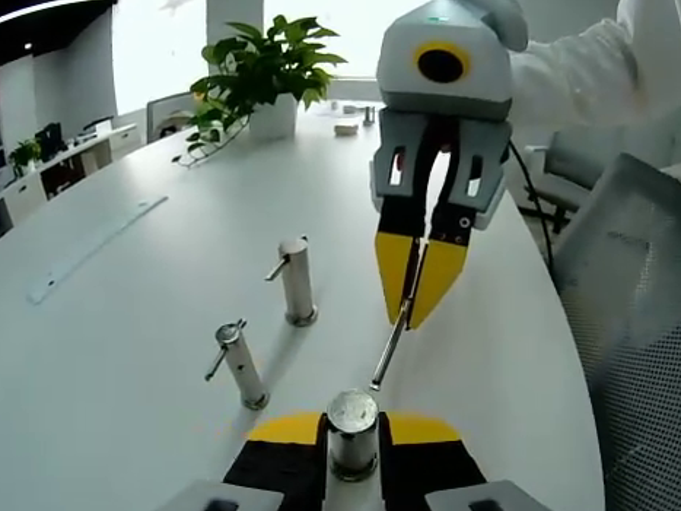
Is the potted plant seen at 264,67 more distant from the camera than 40 cm? Answer yes or no.
Yes
How far off is the point at 567,145 from whoever took this picture? A rough figure will do.
151 cm
What's the camera depth reading for the point at 387,110? A rough figure will do.
18 cm
which of the point at 270,488 and the point at 229,120 does the camera see from farther away
The point at 229,120
Does the point at 586,444 or the point at 492,301 sit farther from the camera?
The point at 492,301
